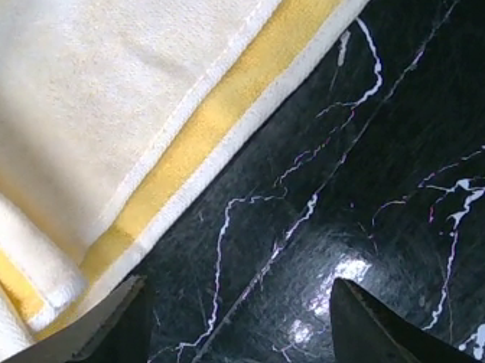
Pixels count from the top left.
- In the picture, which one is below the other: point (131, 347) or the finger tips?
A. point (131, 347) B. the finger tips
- A
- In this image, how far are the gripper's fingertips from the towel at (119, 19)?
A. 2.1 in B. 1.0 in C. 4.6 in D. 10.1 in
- C
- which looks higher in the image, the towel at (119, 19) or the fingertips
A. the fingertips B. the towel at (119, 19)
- B
